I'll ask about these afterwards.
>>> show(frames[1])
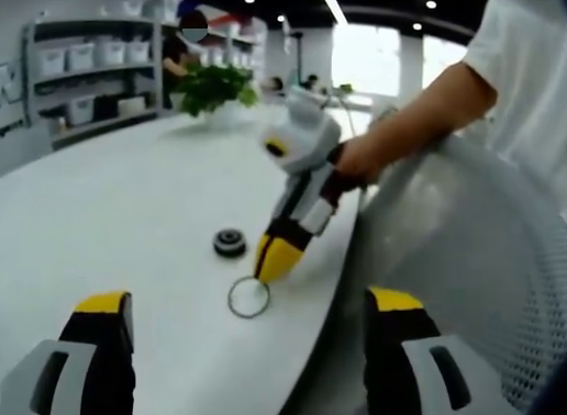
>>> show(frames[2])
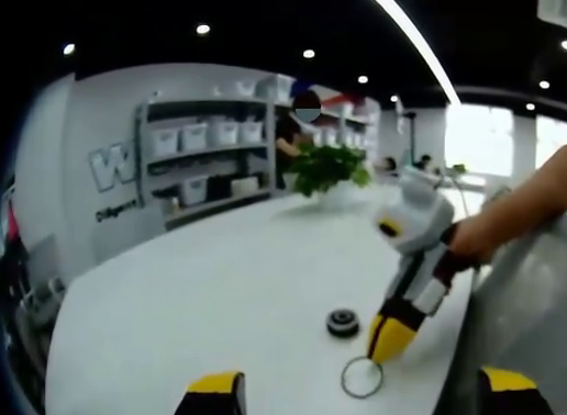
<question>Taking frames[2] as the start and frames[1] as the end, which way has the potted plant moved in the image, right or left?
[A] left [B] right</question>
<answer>A</answer>
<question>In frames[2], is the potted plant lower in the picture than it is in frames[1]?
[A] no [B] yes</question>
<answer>B</answer>
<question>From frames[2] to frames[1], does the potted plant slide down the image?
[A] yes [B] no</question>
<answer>B</answer>
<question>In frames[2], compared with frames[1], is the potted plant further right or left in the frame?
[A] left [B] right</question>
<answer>B</answer>
